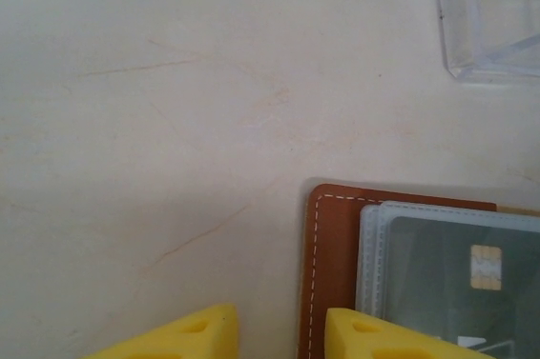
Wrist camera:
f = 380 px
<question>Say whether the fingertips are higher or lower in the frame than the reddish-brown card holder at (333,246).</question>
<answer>lower</answer>
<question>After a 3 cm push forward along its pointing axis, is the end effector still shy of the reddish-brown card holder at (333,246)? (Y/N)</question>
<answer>N</answer>
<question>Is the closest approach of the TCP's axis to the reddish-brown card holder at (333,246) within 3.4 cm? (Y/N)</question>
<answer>Y</answer>
